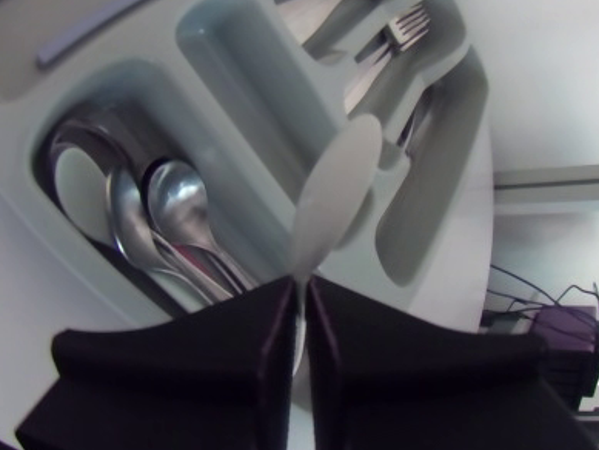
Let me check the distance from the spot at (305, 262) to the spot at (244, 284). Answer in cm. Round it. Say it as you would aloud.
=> seven centimetres
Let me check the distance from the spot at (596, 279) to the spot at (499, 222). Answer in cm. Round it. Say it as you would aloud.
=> forty-six centimetres
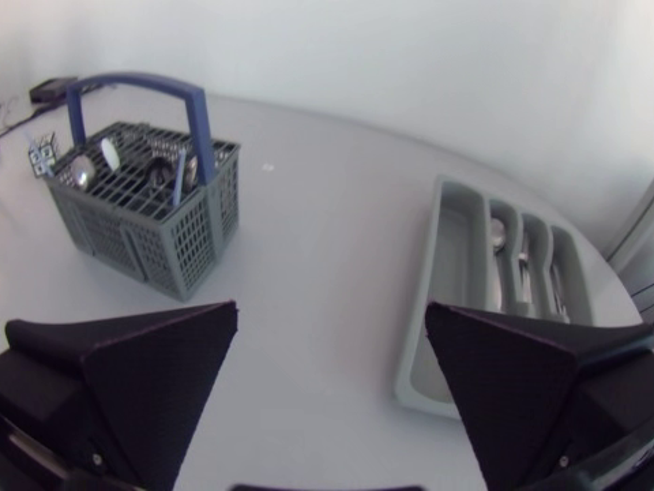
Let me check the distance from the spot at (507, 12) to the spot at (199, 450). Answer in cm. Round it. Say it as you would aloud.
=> eighty-five centimetres
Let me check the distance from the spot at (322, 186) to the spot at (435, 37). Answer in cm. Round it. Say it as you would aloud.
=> forty-one centimetres
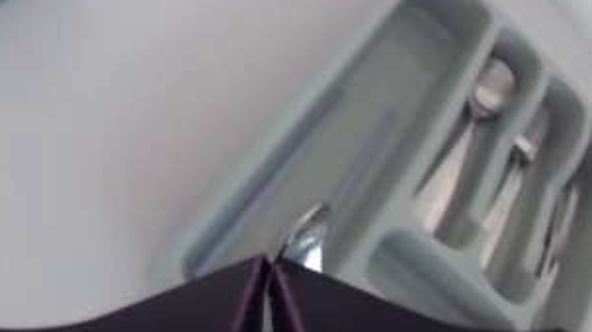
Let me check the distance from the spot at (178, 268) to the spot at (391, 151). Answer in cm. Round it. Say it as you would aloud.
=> eighteen centimetres
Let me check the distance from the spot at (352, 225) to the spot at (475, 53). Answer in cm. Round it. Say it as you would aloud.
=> seventeen centimetres
